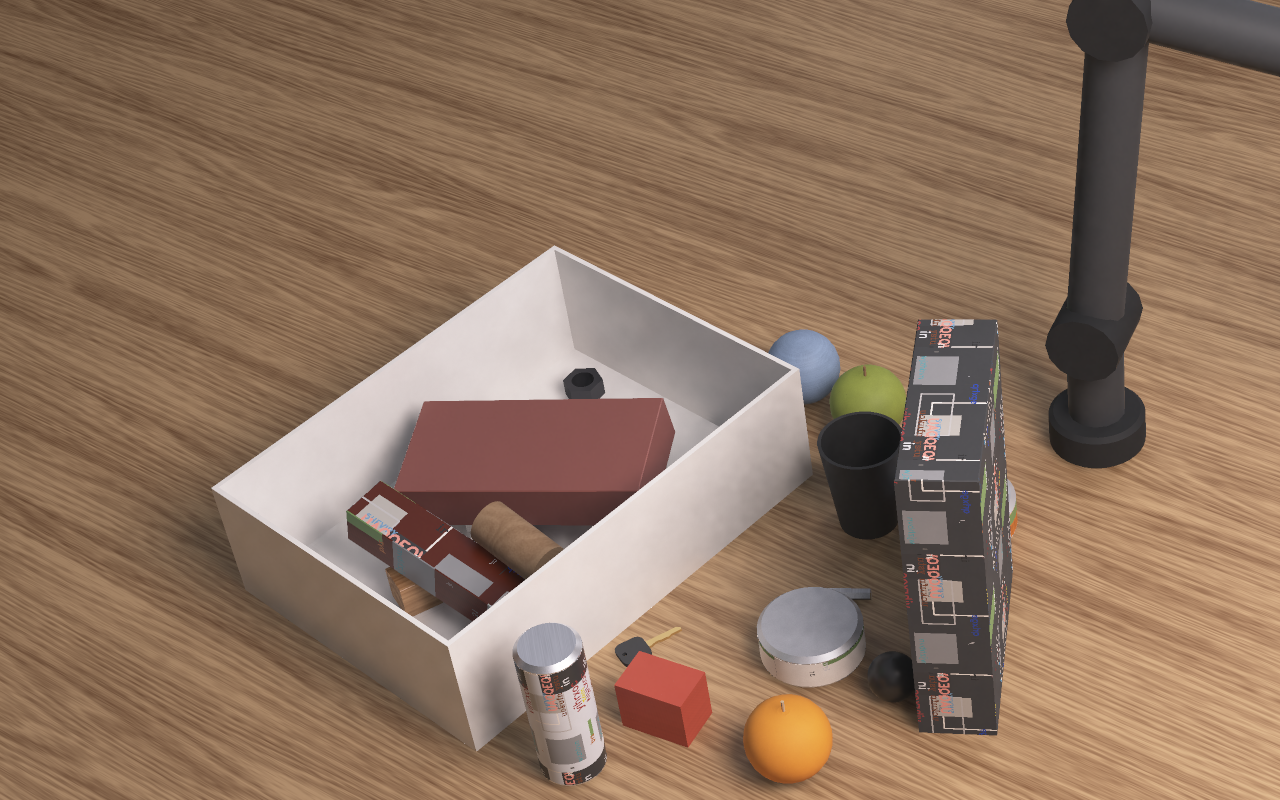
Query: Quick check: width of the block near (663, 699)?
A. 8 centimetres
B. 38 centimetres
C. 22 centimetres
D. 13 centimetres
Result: A
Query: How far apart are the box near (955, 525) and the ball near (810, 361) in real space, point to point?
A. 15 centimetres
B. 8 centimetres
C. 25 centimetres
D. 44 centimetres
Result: D
